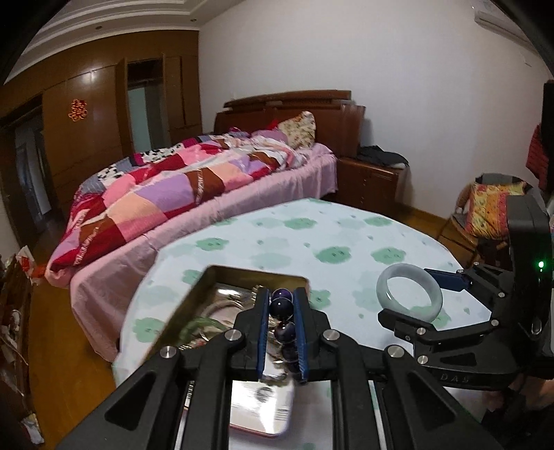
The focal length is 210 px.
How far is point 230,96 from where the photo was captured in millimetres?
2456

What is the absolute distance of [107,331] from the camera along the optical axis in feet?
1.952

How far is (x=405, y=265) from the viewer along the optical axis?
189 mm

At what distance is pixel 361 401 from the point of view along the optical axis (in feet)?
0.144

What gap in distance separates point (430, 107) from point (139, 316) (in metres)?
2.064

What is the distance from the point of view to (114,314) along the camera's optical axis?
24.26 inches

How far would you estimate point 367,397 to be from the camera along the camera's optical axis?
4.5 cm

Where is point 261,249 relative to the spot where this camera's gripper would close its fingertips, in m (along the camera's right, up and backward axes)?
(-0.032, 0.014, -0.261)

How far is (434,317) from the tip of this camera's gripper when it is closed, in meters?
0.140

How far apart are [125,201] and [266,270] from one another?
0.769 metres

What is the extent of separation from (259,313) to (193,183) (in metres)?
0.955

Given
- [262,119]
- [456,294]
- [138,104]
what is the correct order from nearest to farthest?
[456,294]
[262,119]
[138,104]

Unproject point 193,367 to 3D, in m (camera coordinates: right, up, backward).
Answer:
(-0.031, -0.046, -0.062)

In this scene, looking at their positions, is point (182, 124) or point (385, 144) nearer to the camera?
point (385, 144)

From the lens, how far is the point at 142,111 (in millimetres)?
2705

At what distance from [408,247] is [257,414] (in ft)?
1.249

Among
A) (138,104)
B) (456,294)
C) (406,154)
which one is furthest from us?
(138,104)

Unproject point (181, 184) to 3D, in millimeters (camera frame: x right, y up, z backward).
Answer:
(-448, 249, -882)

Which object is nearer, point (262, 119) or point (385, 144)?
point (385, 144)

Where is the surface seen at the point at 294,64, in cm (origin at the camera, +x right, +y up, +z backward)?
(15.5, 184.1, -169.8)

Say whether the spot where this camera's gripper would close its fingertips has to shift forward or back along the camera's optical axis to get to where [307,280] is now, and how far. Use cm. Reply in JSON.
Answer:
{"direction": "forward", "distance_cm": 13.4}

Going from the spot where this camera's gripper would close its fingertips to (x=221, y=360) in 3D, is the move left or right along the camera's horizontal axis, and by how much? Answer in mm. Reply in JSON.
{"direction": "left", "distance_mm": 19}

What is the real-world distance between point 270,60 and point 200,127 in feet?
5.852

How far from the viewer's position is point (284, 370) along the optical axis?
0.653 ft

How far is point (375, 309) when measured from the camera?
268 mm

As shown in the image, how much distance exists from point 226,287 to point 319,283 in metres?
0.142
